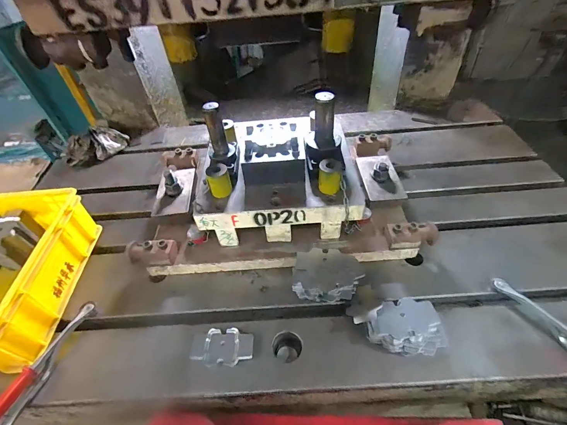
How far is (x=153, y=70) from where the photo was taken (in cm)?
108.2

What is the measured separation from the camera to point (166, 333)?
1.746 feet

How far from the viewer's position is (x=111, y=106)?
1025mm

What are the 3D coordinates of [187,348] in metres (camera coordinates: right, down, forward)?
(-0.164, 0.232, 0.516)

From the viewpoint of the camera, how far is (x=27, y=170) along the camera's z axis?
6.019 feet

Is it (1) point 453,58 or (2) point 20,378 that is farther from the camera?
(1) point 453,58

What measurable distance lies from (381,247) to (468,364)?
23.8 cm

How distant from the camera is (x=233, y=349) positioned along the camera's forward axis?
514mm

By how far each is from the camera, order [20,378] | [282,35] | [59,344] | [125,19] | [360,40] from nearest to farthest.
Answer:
[125,19], [20,378], [59,344], [360,40], [282,35]

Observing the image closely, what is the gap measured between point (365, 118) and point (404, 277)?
2.130 ft

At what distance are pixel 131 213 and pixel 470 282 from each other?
0.786 meters

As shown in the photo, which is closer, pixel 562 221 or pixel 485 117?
pixel 562 221

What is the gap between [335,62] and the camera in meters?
1.822

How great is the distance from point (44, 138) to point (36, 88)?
10.31 inches

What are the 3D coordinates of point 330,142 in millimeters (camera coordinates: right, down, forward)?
(94, -141, 612)

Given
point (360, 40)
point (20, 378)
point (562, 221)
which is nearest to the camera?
point (20, 378)

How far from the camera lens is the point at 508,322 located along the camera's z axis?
1.690 ft

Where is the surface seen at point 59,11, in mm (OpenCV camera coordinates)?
(-251, -226, 340)

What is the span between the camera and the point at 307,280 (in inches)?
22.09

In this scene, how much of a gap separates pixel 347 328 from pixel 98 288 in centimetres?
50.6

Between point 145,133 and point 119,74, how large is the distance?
0.192m

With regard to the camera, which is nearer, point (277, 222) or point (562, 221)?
point (277, 222)

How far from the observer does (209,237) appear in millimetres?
652
